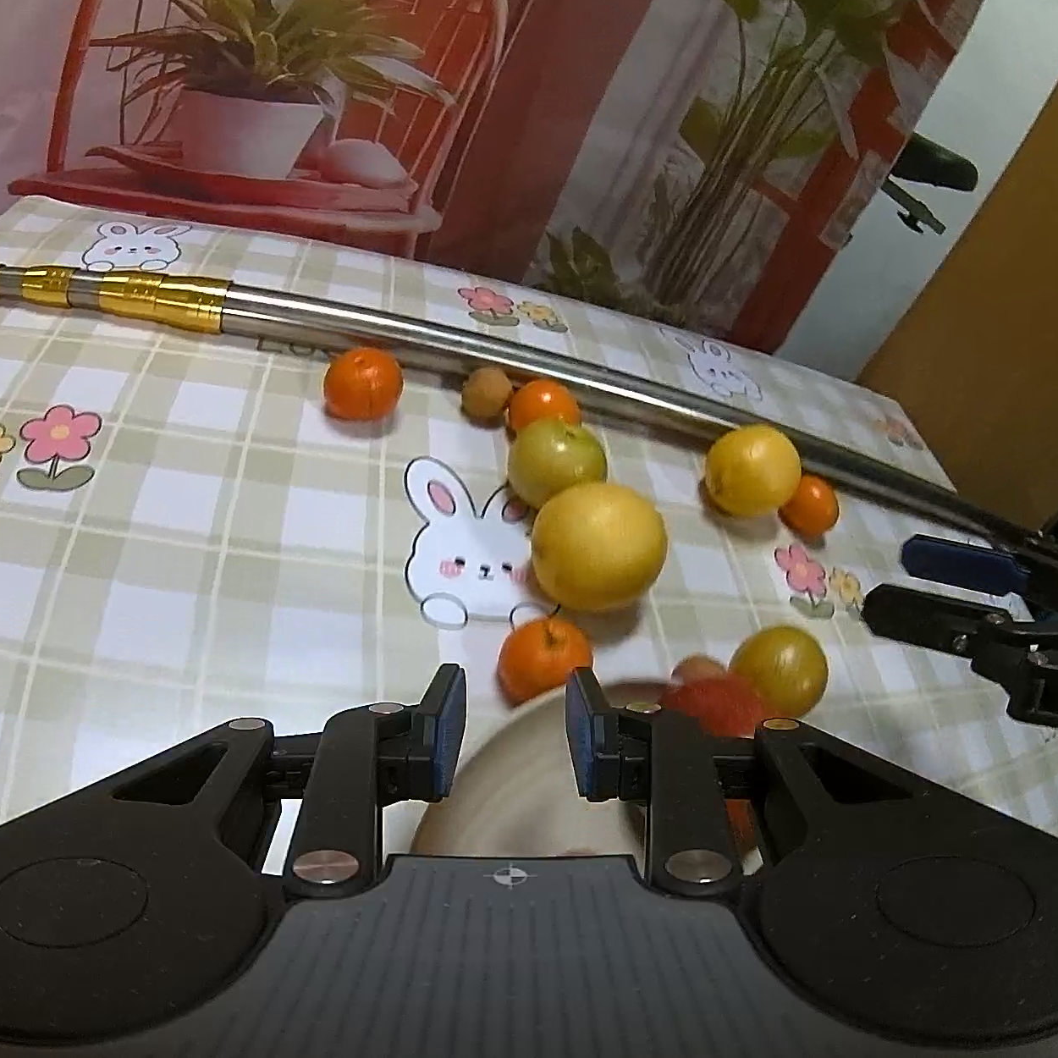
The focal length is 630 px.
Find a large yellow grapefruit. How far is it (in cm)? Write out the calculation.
Location: (601, 543)
Edge pixels: (531, 547), (667, 547)
Size in pixels = 667 − 531 = 136 px
Actual size ≈ 5.7 cm
Depth = focal length × actual size / size in pixels = 630 × 5.7 / 136 = 26.4 cm
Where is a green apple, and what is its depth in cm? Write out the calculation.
Location: (554, 456)
Edge pixels: (508, 477), (597, 438)
Size in pixels = √((597 − 508)² + (477 − 438)²) = 97 px
Actual size ≈ 4.6 cm
Depth = focal length × actual size / size in pixels = 630 × 4.6 / 97 = 29.9 cm
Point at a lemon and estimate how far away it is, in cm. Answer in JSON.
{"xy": [752, 475], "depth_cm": 33.8}
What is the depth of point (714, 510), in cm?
36.8
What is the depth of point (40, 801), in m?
0.146
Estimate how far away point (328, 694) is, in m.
0.215
